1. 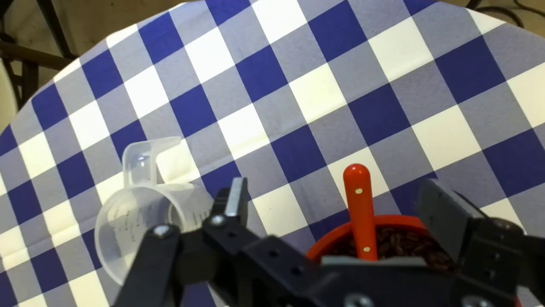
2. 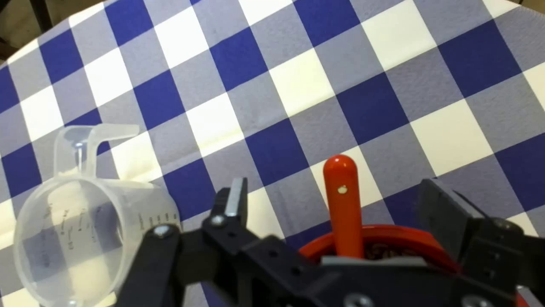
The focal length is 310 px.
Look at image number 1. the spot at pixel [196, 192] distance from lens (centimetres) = 29.4
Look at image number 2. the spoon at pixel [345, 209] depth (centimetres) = 16.3
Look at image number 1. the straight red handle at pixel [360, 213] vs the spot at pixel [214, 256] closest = spot at pixel [214, 256]
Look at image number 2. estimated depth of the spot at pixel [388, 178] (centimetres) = 23.6
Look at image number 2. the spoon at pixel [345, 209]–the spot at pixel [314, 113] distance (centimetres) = 10.8
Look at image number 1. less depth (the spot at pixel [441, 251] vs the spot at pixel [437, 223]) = spot at pixel [437, 223]
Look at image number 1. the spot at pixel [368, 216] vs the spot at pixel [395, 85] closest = spot at pixel [368, 216]
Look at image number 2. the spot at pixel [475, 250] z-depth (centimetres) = 9.4
